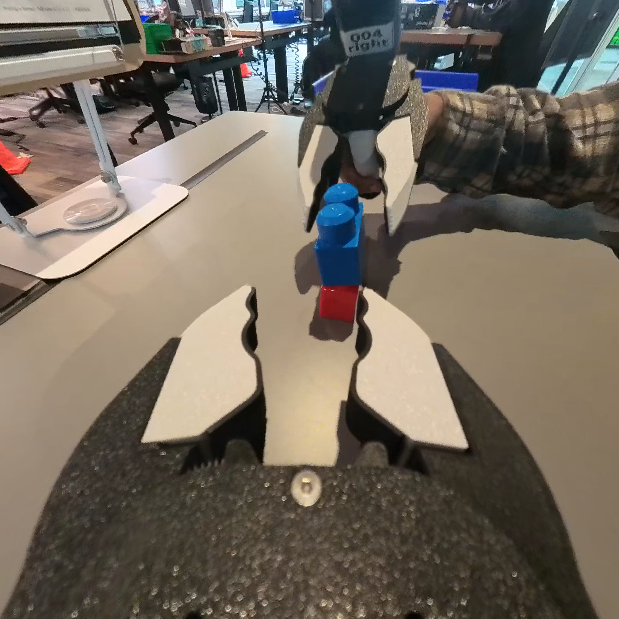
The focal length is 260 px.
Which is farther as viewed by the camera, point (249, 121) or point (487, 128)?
point (249, 121)

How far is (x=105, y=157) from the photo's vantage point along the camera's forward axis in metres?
0.367

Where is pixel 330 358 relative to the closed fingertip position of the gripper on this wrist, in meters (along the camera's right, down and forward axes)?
(0.018, 0.051, 0.074)

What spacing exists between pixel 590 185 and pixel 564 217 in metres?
0.125

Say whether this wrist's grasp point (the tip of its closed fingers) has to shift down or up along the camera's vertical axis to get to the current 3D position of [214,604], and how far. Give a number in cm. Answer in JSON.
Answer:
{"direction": "down", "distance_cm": 5.2}

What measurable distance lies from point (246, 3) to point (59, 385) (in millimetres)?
6677

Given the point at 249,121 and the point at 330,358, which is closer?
the point at 330,358

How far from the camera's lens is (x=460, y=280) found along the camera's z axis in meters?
0.280

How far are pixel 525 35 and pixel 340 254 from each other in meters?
1.909

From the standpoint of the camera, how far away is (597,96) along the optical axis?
24.0cm

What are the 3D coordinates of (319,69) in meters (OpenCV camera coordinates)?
(0.134, -3.286, 3.551)

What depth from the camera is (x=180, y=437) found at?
61 millimetres

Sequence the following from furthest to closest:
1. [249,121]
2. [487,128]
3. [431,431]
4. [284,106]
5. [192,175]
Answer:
[284,106] > [249,121] > [192,175] > [487,128] > [431,431]

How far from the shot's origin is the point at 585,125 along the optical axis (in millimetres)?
238

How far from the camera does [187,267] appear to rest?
292 mm

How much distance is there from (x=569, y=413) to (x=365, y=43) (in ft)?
1.054

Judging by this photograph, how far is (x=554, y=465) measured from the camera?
16.7 cm

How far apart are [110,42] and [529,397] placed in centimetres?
54.2

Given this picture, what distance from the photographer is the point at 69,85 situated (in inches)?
125.28

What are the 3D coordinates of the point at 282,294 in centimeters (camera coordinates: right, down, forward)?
(-2.7, -1.6, 26.6)

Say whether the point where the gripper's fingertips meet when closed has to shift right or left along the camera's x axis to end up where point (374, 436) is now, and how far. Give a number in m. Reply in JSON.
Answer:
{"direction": "right", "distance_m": 0.018}

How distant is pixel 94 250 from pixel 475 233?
1.538ft

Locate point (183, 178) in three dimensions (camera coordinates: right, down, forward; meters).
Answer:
(-0.214, -0.223, 0.442)

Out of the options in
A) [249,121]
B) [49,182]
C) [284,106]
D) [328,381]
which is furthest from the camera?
[284,106]

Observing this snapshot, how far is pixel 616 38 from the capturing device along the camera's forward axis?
3.094 meters

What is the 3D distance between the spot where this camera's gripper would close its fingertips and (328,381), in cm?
9.2

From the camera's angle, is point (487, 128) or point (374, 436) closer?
point (374, 436)
